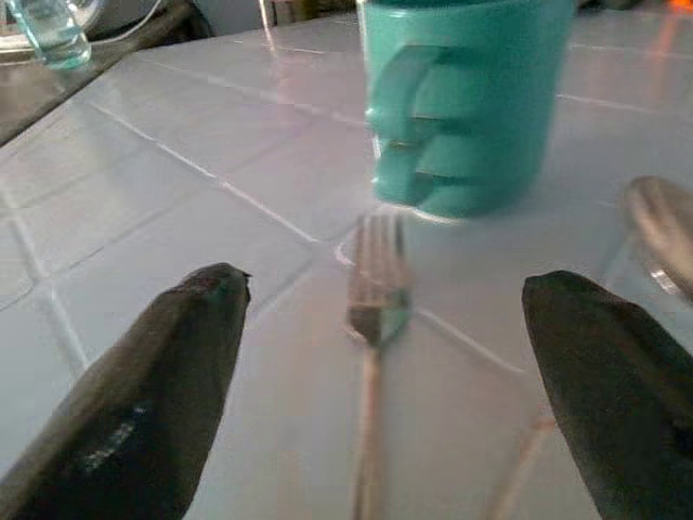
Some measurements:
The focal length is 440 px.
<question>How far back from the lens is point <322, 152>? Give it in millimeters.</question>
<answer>about 273 millimeters</answer>
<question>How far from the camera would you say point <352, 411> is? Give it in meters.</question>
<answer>about 0.135 meters</answer>
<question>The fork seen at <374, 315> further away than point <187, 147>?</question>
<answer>nope</answer>
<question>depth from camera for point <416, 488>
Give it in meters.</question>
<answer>about 0.116 meters</answer>
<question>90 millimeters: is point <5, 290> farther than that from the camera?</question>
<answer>yep</answer>
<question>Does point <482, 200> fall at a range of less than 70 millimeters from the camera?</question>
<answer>nope</answer>
